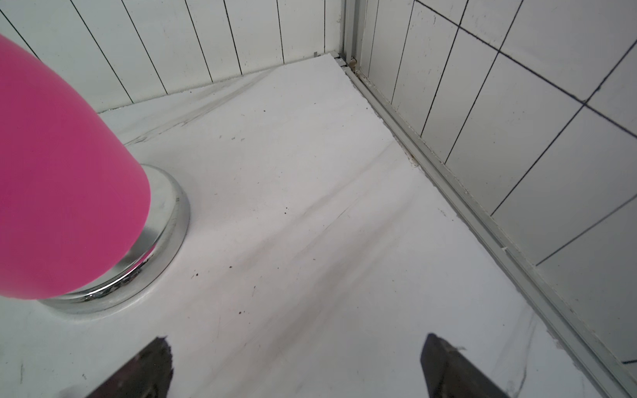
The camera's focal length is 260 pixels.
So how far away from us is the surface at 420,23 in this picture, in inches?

13 inches.

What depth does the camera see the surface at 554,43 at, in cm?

Around 21 centimetres.

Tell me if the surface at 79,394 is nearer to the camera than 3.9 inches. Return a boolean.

False

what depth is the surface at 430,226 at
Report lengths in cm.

It's roughly 25 centimetres from the lens.

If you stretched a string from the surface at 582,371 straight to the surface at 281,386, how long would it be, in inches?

roughly 8 inches

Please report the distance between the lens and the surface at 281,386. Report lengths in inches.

Close to 7 inches.

